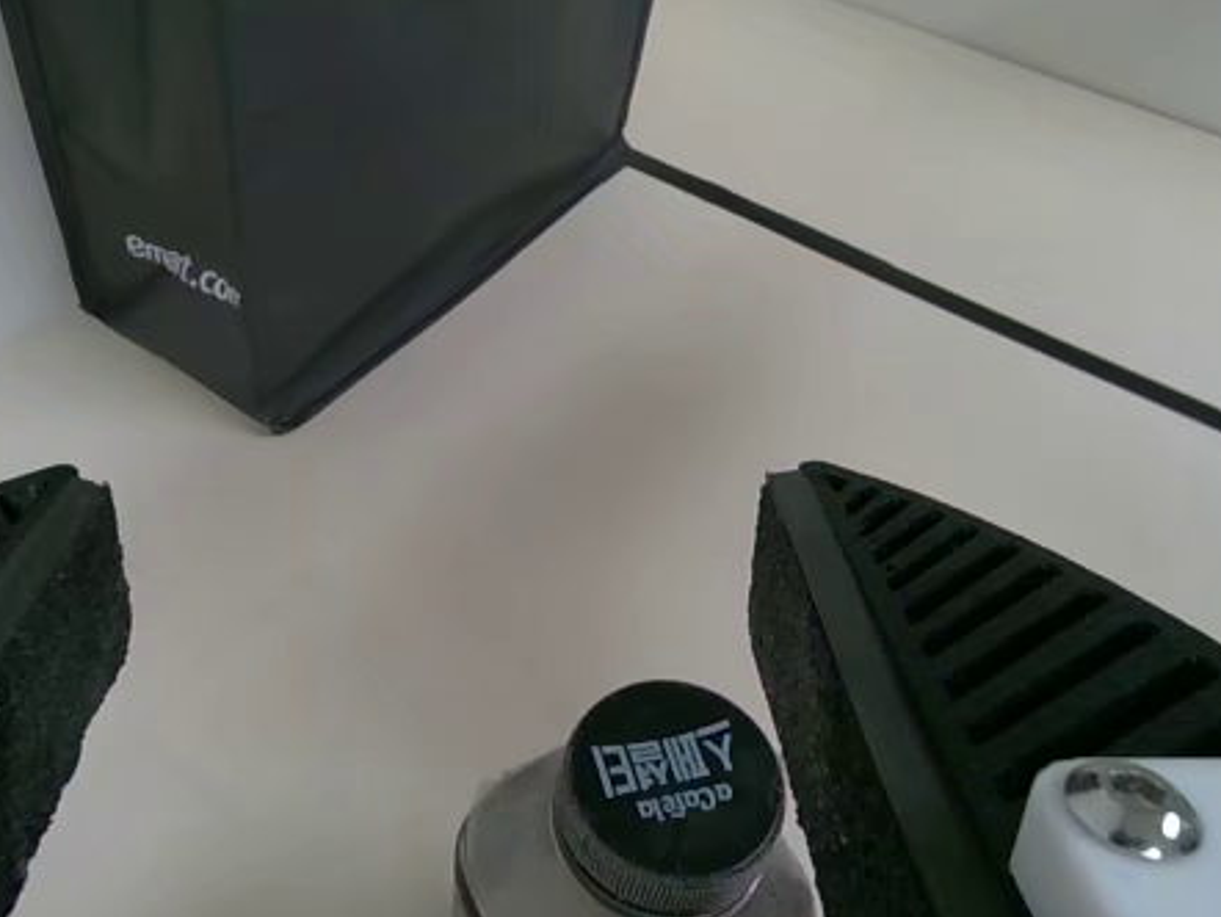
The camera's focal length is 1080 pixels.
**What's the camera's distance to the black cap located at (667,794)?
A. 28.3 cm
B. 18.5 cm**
B.

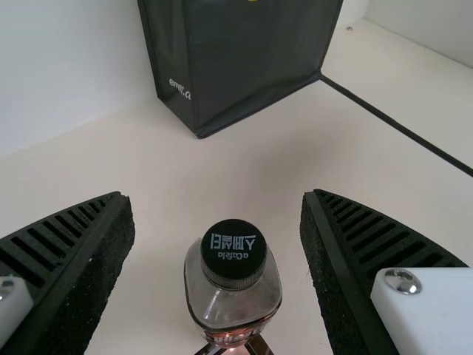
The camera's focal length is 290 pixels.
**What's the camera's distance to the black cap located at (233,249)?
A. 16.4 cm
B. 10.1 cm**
A.

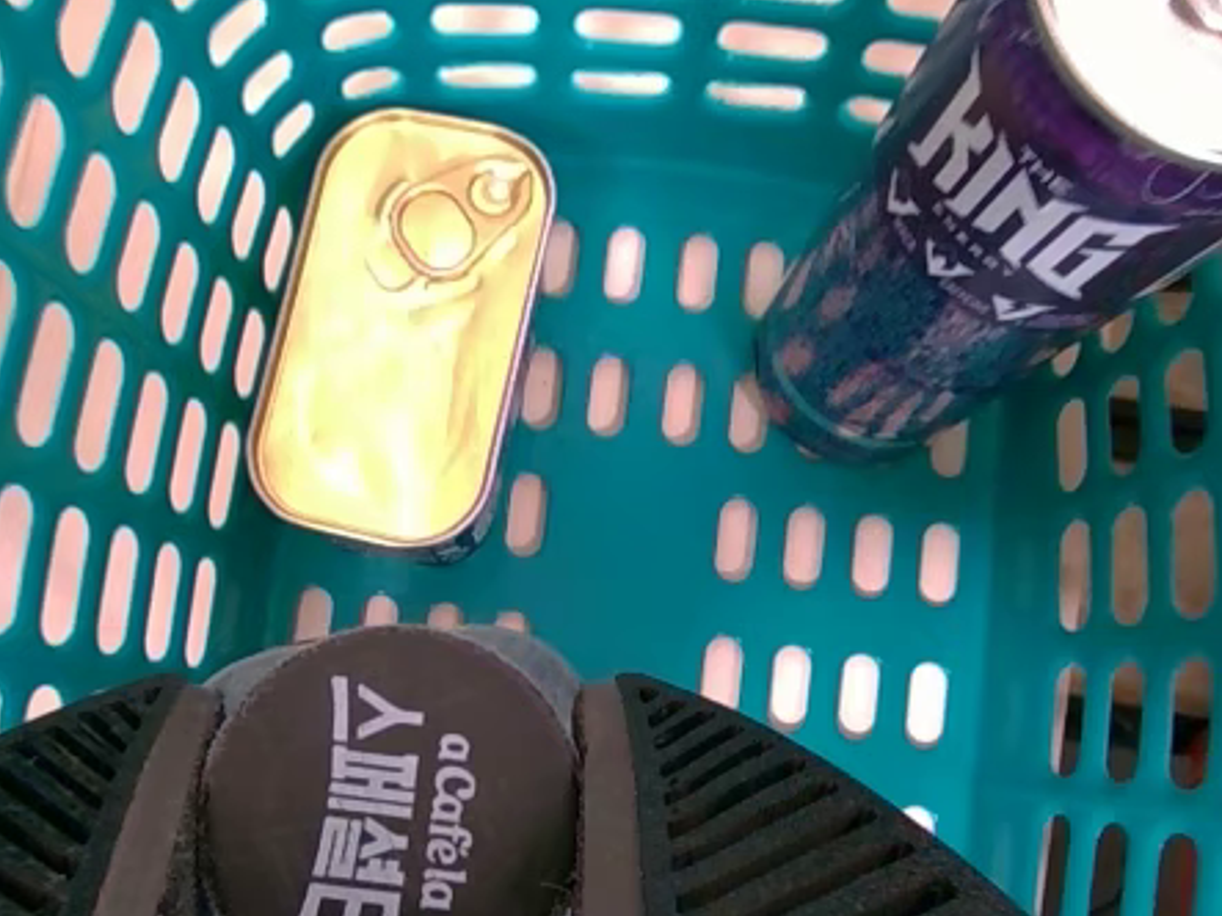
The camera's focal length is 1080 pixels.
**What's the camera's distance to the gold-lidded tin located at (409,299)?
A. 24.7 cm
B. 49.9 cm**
A.

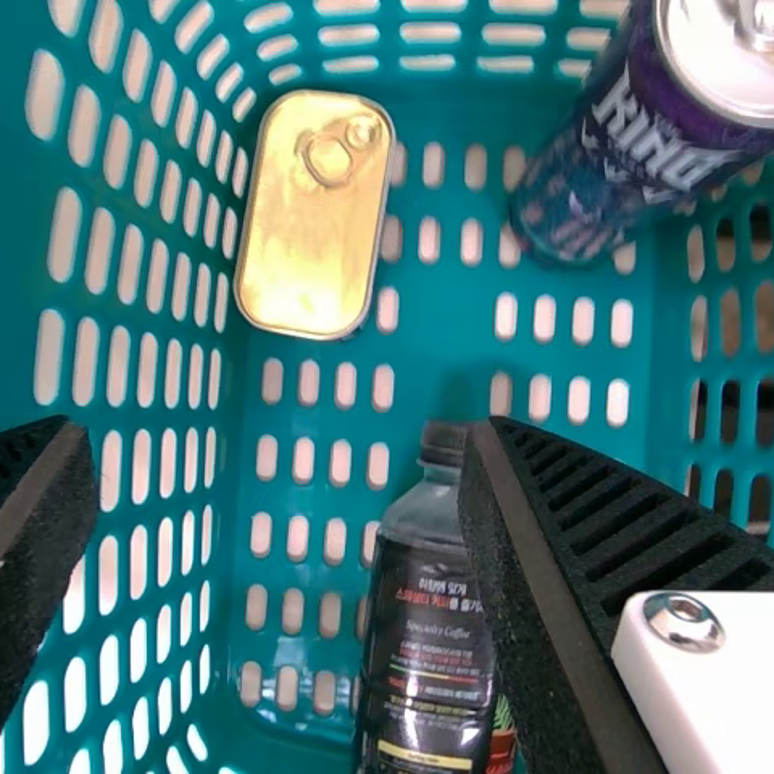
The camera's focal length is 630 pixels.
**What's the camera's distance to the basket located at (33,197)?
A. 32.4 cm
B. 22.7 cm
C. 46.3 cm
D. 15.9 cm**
D.

